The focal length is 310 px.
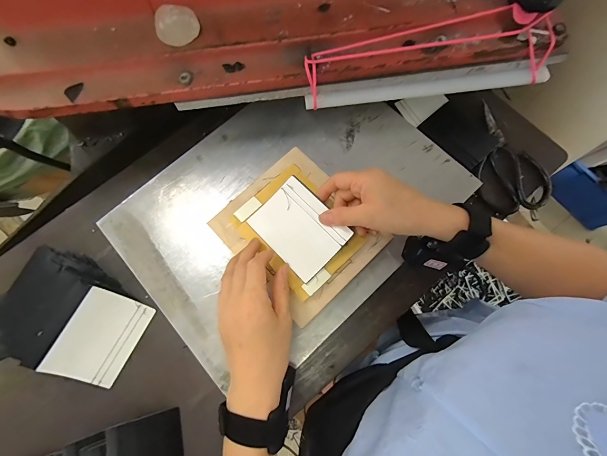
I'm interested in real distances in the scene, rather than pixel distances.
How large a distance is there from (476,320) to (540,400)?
0.256 m

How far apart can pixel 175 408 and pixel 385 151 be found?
434mm

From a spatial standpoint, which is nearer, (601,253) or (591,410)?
(591,410)

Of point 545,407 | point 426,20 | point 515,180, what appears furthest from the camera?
point 515,180

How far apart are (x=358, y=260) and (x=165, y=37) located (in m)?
0.340

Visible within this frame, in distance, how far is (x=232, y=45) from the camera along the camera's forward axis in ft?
1.174

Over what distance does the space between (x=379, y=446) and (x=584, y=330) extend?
0.584ft

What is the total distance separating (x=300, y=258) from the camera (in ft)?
1.211

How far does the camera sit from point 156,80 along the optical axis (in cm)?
36.3

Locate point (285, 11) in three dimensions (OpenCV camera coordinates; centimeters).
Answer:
(-2.1, -25.6, 36.5)

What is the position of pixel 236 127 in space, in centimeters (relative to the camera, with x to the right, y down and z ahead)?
(-10.0, -14.9, 45.8)

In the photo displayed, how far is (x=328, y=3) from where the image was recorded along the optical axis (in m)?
0.364

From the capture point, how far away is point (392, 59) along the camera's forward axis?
1.209 ft

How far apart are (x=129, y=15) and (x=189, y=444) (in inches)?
20.49

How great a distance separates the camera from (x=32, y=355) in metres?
0.359

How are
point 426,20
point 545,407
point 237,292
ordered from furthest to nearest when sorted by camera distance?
point 426,20, point 237,292, point 545,407

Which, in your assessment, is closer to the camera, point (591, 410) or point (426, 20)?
point (591, 410)

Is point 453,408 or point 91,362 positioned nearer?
point 453,408

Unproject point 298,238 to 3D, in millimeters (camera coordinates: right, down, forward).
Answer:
(-6, 13, 375)

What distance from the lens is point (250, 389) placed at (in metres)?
0.279

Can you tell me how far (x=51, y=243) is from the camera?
451mm

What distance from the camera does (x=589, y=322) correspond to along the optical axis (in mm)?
232

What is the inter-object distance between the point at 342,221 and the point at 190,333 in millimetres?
231
